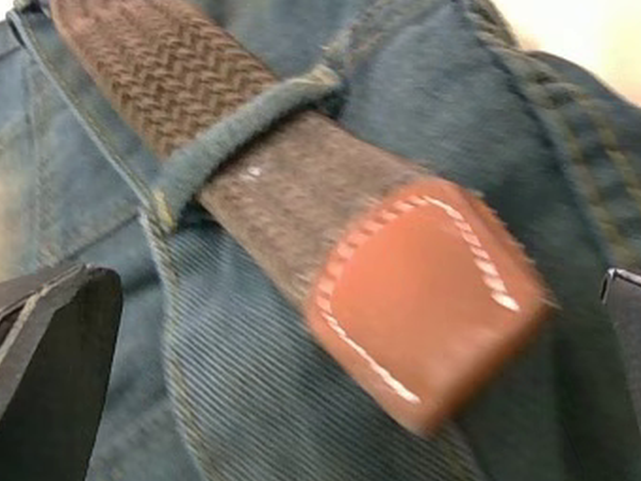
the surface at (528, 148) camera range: 15 centimetres
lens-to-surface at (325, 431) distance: 13 centimetres
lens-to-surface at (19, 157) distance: 27 centimetres
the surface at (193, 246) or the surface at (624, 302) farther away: the surface at (193, 246)
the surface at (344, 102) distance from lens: 17 centimetres
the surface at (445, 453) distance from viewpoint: 13 centimetres
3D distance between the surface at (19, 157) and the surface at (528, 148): 20 centimetres
